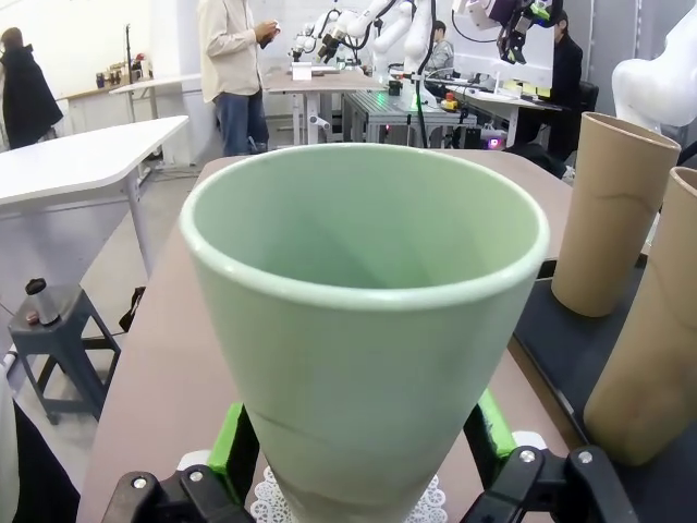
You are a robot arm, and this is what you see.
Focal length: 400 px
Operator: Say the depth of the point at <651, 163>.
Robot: 206 mm
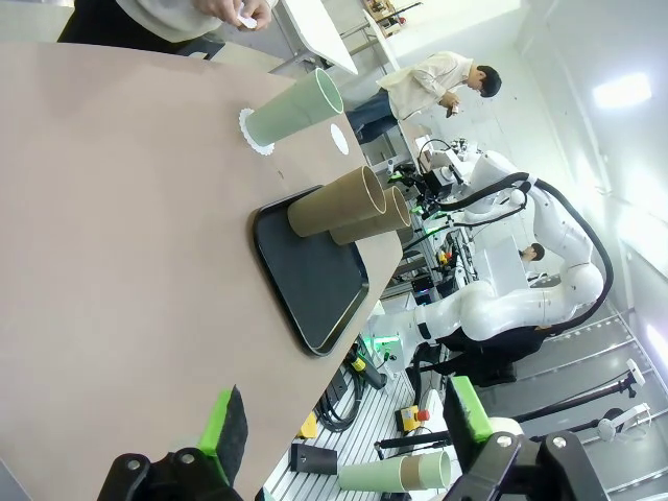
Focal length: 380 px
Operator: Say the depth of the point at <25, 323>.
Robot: 236 mm
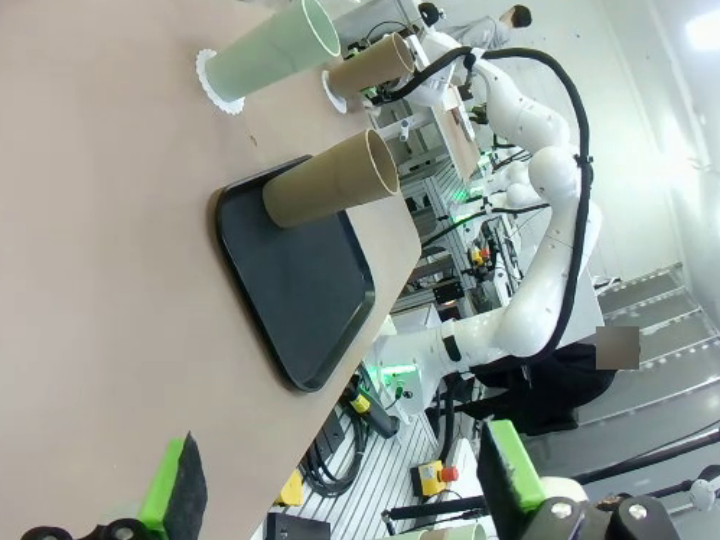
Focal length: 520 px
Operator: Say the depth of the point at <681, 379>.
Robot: 3811 mm
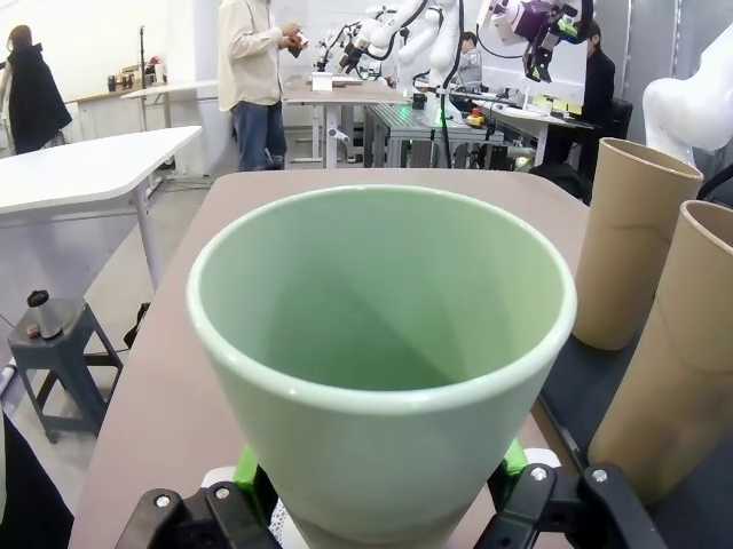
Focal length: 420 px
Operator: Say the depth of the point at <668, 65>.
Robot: 2391 mm
